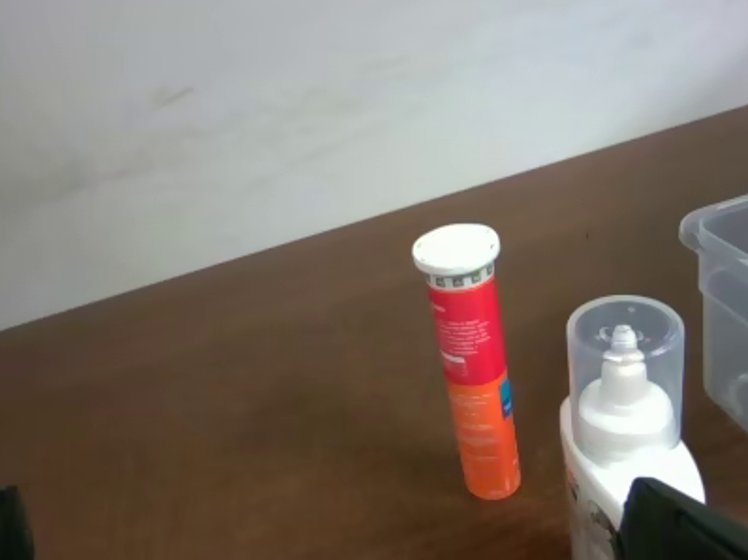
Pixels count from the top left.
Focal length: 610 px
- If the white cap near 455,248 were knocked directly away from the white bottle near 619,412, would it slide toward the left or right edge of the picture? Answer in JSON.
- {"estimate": "left"}
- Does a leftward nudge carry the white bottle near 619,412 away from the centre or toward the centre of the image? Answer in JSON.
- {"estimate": "toward the centre"}
